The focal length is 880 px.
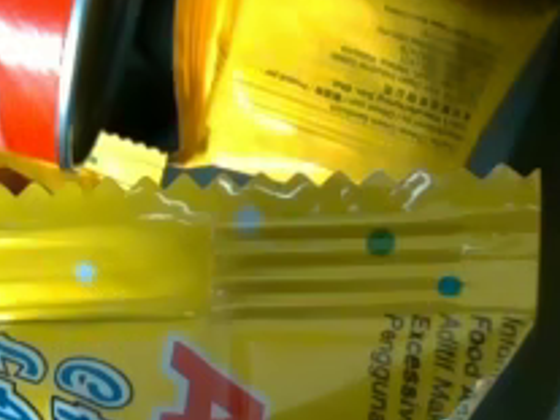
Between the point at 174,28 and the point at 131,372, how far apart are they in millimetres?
136

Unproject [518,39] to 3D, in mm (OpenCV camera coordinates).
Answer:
(44, -32, 174)

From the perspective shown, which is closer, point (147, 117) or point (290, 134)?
point (290, 134)

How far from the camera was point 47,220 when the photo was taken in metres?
0.07

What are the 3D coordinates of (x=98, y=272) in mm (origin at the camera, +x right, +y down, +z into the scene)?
(-15, 5, 74)

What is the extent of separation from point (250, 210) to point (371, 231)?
10 mm

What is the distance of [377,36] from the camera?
0.564 ft

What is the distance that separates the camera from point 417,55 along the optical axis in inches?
6.80

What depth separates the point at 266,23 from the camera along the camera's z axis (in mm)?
171

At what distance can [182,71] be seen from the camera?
7.12 inches

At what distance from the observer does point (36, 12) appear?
130 millimetres

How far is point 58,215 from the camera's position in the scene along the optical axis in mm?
74

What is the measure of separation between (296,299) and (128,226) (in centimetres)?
1.5

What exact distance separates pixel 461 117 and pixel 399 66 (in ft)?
0.05

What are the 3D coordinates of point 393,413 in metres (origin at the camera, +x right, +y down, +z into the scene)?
(0.009, 0.017, 0.074)

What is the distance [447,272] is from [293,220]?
0.01 m

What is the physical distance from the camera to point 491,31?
0.17 meters

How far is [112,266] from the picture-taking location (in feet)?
0.24
